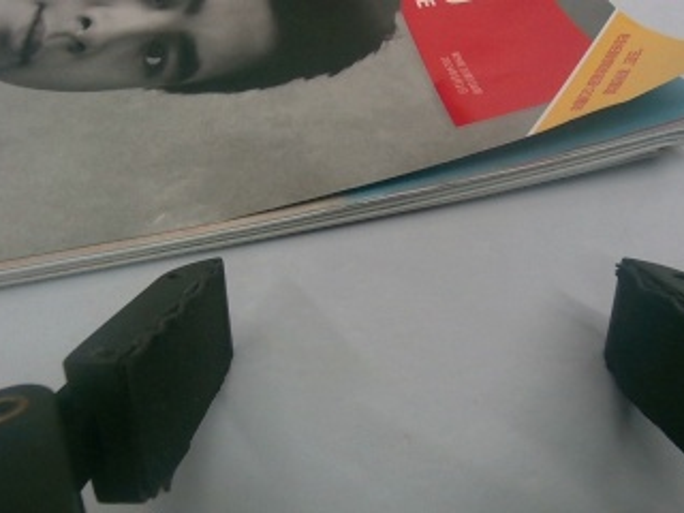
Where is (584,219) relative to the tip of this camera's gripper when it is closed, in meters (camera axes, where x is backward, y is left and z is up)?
(0.000, -0.043, 0.016)

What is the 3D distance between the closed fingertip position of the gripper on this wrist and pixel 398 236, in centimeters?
1.2

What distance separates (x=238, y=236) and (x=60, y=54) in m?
0.093

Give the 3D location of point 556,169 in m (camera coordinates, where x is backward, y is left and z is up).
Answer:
(-0.115, -0.055, 0.022)

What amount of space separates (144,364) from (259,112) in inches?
3.60

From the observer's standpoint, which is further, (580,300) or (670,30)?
(670,30)

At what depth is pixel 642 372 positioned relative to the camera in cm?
7.4

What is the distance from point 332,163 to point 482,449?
0.077 metres

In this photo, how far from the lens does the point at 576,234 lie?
4.32 inches

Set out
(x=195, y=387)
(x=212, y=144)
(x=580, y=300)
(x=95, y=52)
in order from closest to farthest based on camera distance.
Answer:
1. (x=195, y=387)
2. (x=580, y=300)
3. (x=212, y=144)
4. (x=95, y=52)

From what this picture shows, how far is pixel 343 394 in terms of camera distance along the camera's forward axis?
0.096 metres

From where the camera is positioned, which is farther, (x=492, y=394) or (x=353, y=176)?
(x=353, y=176)

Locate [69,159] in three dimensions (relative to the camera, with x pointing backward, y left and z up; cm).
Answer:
(-13.1, 7.4, 2.6)

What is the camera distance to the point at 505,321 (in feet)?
0.330

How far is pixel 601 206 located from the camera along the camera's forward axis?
113 millimetres

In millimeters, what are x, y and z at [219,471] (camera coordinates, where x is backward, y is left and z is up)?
(-91, 23, -41)

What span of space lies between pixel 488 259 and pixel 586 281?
2.3cm

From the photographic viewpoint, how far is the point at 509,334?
0.325ft

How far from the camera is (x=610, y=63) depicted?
4.93 inches

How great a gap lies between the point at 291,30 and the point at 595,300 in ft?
0.400

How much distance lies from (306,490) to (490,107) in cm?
10.6

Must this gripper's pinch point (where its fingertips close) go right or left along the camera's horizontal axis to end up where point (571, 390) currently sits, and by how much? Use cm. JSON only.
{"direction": "right", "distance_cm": 3.0}

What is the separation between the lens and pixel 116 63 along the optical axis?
0.149 metres

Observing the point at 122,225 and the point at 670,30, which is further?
the point at 670,30

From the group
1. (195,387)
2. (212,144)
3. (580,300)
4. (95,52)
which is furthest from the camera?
(95,52)

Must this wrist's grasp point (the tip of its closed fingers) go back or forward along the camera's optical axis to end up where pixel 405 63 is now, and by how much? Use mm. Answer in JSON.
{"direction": "forward", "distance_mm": 30}

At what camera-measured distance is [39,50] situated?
0.154 metres
